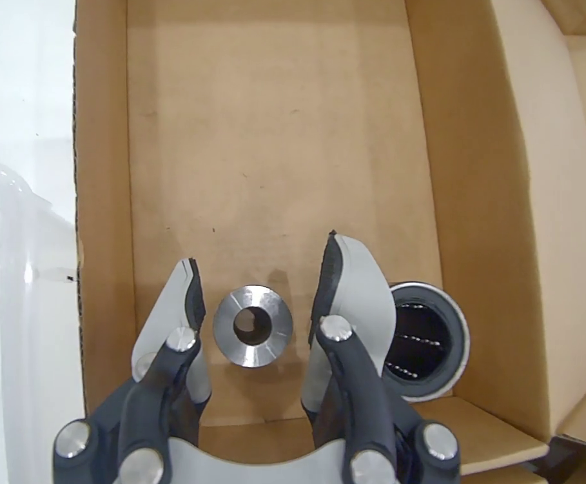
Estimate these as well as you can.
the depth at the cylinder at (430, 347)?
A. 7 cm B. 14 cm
B
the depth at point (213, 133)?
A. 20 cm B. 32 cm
A
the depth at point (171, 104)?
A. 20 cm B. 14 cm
A
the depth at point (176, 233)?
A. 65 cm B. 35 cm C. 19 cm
C
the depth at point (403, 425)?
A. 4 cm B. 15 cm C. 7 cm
C
